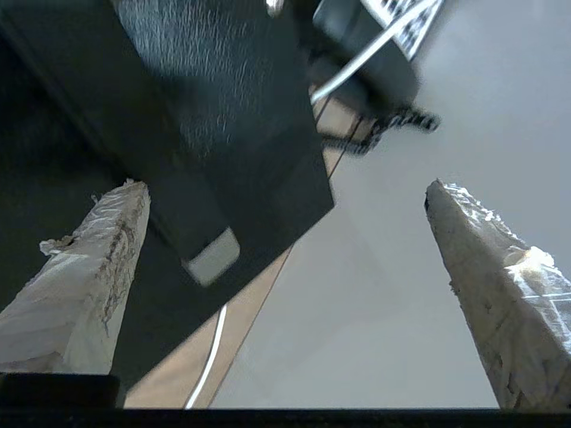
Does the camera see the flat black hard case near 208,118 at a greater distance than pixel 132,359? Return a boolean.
False

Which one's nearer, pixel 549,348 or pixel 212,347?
Pixel 549,348.

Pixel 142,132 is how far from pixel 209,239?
2.6 in.

